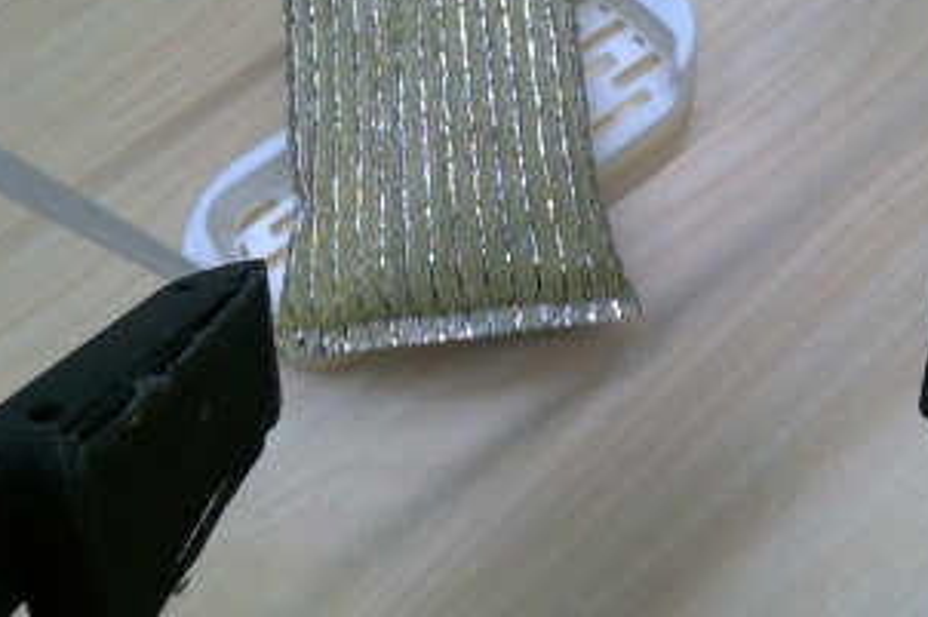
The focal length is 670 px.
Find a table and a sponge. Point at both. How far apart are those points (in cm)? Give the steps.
Table: at (874, 158), depth ≈ 19.6 cm
Sponge: at (447, 130), depth ≈ 18.3 cm
Difference across the image ≈ 12.4 cm
Depth difference = 19.6 − 18.3 = 1.3 cm
Total distance = √(difference across the image² + depth difference²) = √(12.4² + 1.3²) = 12.5 cm
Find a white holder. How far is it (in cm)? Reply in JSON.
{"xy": [625, 50], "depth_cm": 20.5}
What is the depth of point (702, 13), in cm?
22.4
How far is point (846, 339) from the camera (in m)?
0.179
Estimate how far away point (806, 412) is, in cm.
17.4
